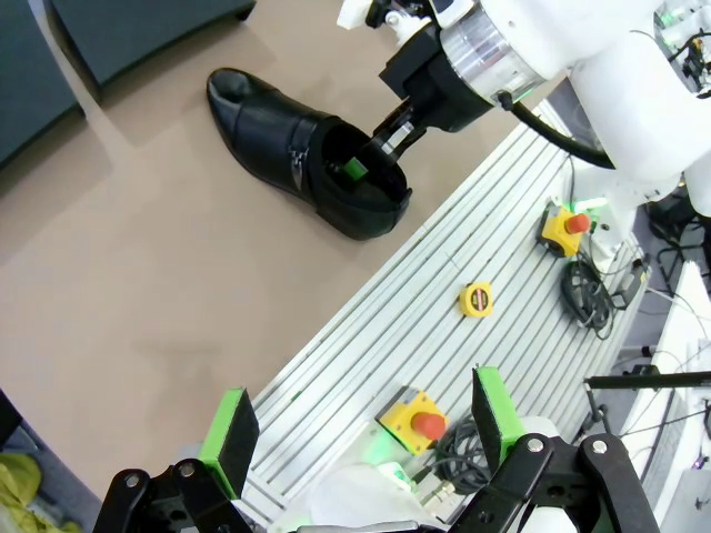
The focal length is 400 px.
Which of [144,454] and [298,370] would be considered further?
[298,370]

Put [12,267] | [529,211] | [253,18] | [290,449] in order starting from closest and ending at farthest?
[12,267], [253,18], [290,449], [529,211]

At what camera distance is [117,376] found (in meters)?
0.355

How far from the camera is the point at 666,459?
28.72 inches

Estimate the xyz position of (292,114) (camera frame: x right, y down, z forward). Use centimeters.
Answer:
(-6.8, -16.4, 39.4)

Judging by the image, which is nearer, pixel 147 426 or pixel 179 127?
pixel 147 426

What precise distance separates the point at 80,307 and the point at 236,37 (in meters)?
0.382

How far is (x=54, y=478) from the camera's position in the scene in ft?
3.166

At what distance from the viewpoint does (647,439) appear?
2.321 feet

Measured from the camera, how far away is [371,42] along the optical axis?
52.8 cm

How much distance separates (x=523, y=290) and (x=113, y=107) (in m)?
0.744

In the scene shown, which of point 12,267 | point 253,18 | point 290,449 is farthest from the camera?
point 290,449

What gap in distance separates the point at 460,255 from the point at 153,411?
1.776 feet

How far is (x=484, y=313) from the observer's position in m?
0.669

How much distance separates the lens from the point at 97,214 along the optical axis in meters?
0.368

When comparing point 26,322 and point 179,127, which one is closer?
point 26,322

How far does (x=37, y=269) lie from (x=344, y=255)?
0.354 metres

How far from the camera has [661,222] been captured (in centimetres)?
222.8

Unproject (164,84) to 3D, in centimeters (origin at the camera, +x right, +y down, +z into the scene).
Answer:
(-23.3, -22.6, 41.1)

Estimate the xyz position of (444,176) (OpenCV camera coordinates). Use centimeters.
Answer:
(12.0, -13.3, 53.8)

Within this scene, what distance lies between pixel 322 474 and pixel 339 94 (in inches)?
21.24

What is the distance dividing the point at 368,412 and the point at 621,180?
26.65 inches

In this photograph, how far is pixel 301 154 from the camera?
38.3cm
